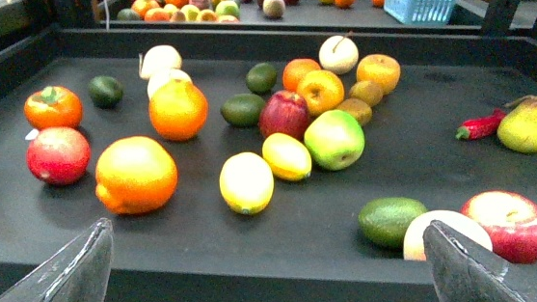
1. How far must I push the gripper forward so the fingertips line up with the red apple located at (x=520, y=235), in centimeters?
21.1 centimeters
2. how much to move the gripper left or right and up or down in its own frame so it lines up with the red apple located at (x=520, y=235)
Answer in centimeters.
27.8 centimeters to the right, 19.7 centimeters down
